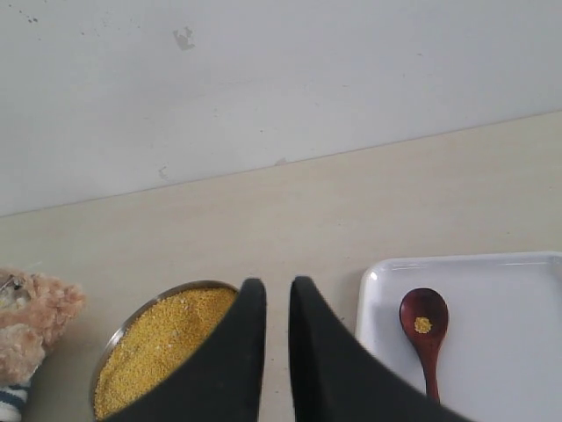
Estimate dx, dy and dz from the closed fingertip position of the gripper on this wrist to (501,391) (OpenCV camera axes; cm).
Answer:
(16.7, 11.7, 20.7)

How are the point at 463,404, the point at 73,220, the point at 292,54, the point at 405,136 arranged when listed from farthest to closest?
the point at 73,220 > the point at 405,136 > the point at 292,54 > the point at 463,404

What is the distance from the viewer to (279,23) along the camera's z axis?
567mm

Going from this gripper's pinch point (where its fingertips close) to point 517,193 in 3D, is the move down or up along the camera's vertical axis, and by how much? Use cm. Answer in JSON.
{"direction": "up", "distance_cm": 3.1}

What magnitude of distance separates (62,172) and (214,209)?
0.316 m

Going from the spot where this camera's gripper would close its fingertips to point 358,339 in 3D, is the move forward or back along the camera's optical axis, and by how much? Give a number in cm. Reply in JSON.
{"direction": "forward", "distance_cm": 27.2}

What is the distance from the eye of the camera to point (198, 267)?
1.822ft

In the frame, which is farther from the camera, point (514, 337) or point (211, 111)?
point (211, 111)

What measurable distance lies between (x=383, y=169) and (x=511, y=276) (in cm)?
24.3

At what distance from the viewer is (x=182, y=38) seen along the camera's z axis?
595 mm

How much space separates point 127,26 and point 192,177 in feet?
0.839

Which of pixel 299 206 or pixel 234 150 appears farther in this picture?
pixel 234 150

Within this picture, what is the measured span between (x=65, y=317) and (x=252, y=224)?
0.248 meters

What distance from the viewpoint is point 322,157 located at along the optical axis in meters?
0.684

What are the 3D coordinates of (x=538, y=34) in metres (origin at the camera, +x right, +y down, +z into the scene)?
(0.318, -0.194, 0.536)

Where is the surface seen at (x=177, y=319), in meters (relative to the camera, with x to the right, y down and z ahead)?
(-0.096, 0.119, 0.409)

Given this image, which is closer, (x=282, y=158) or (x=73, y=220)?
(x=282, y=158)

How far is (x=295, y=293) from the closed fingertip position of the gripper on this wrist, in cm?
1.7

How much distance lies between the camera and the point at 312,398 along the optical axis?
0.234 ft

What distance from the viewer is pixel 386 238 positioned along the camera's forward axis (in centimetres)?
49.5

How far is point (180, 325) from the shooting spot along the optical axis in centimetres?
40.6

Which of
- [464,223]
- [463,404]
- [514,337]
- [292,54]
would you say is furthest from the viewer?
[292,54]

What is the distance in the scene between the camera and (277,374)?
1.303ft

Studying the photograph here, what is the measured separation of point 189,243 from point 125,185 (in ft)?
0.793

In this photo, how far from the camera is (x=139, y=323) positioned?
0.410 meters

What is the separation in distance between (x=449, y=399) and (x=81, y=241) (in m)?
0.585

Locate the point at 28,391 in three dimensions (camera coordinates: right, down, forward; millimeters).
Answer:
(-271, 215, 471)
